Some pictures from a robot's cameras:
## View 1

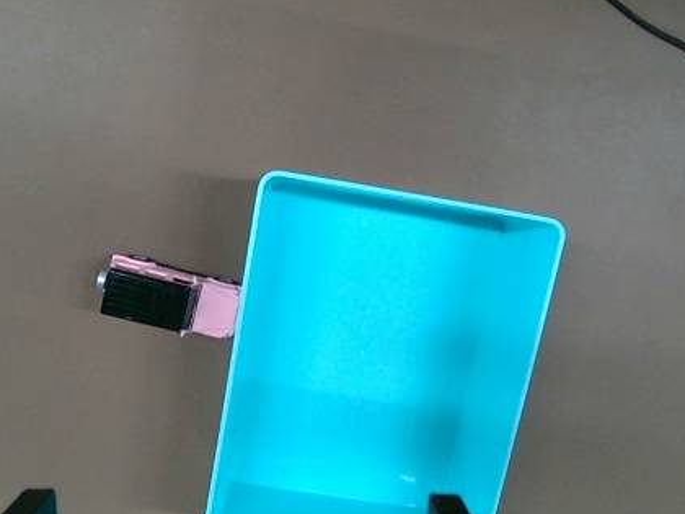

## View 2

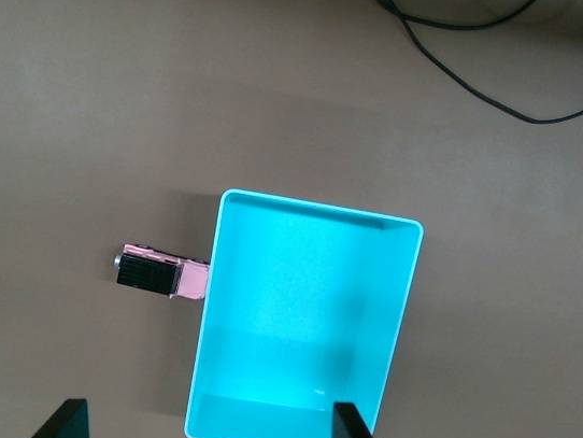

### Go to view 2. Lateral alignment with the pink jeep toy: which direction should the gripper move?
Left.

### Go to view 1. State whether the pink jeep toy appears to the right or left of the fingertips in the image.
Left.

